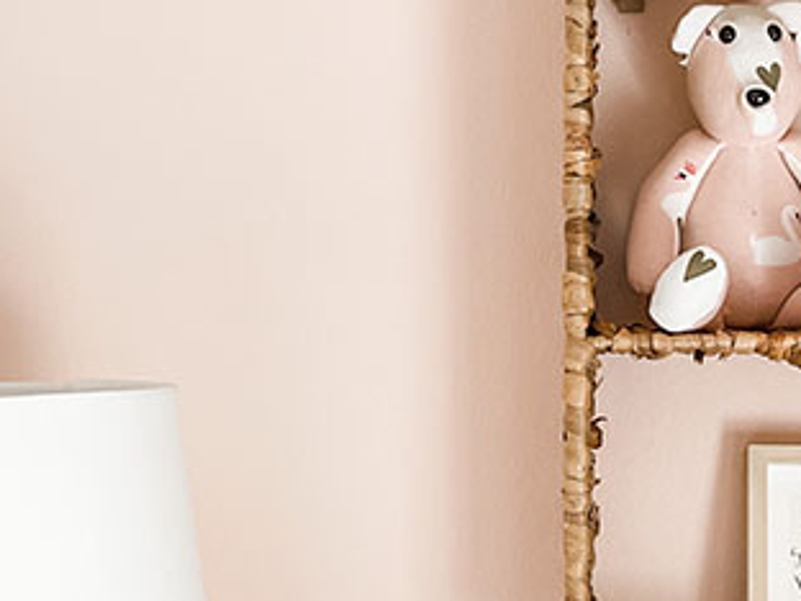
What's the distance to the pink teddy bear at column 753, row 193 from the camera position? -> I'd estimate 64.8 in.
